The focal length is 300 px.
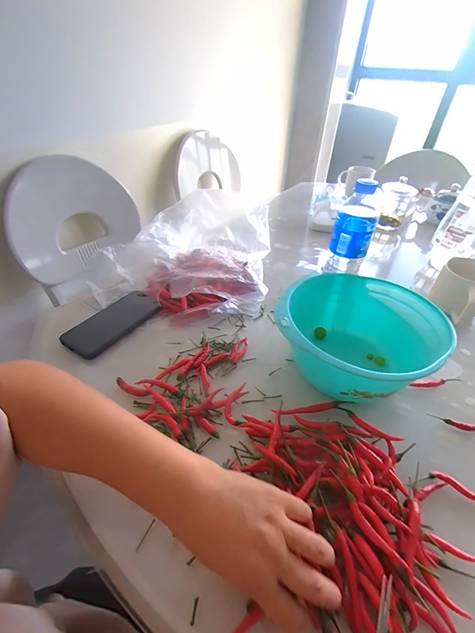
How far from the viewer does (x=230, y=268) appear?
52.4 cm

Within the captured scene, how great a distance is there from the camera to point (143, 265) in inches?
22.80

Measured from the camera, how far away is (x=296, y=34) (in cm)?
148.4

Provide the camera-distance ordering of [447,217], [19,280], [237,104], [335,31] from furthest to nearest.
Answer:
1. [335,31]
2. [237,104]
3. [19,280]
4. [447,217]

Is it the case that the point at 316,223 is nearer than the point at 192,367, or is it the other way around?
the point at 192,367

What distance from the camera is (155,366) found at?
1.467 feet

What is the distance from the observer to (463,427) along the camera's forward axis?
384 millimetres

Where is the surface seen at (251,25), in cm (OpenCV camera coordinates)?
(5.3, -112.1, 115.2)

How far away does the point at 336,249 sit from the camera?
487mm

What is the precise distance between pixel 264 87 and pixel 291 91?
379 mm

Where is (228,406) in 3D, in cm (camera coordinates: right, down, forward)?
(-1.2, 11.8, 39.3)

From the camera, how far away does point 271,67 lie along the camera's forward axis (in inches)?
53.39

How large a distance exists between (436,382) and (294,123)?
1905 mm

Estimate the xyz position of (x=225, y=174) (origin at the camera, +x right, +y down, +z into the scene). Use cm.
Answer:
(-5.4, -62.5, 131.4)

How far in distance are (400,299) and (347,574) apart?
360 mm

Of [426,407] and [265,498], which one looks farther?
[426,407]

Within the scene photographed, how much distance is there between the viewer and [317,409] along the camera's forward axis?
0.399m

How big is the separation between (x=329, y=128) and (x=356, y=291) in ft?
6.042

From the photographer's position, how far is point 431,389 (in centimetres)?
43.5

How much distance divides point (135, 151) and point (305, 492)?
3.731ft

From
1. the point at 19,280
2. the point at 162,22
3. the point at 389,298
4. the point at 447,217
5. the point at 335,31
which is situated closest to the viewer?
the point at 389,298

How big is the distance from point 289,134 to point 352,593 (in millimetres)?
2114
